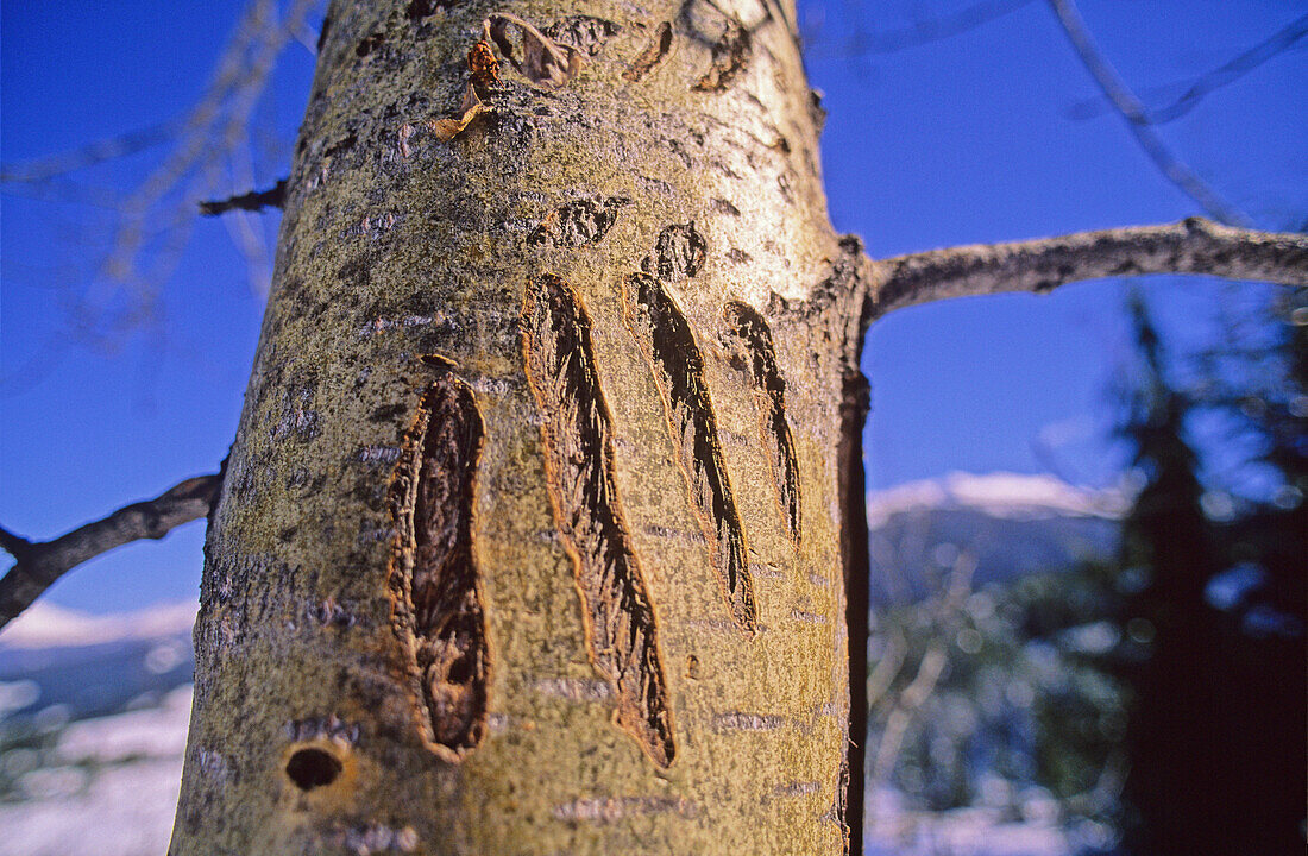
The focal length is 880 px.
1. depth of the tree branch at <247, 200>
358 millimetres
